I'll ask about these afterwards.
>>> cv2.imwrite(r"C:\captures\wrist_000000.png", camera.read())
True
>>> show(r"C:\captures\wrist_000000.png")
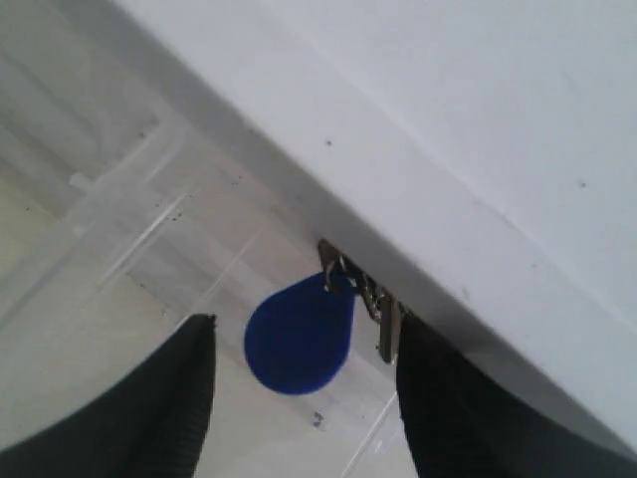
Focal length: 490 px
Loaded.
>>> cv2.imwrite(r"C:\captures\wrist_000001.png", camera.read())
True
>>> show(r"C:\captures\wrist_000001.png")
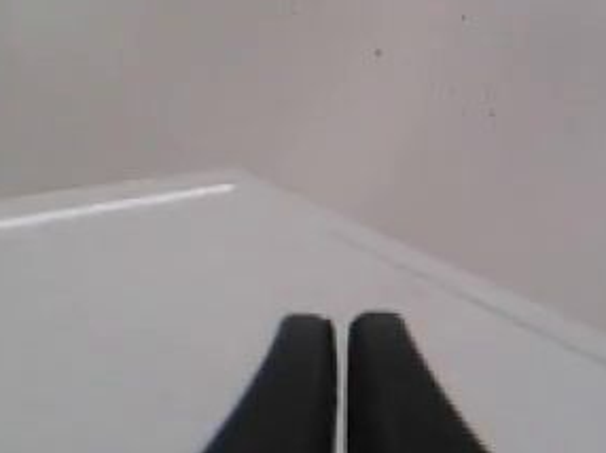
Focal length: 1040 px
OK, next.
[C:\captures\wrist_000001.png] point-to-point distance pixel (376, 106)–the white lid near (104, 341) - 361 millimeters
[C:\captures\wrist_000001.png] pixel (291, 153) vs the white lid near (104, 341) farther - Pixel (291, 153)
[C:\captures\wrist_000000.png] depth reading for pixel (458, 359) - 95 millimeters
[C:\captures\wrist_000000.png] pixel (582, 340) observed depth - 97 millimeters
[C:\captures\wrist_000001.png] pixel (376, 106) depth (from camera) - 656 millimeters
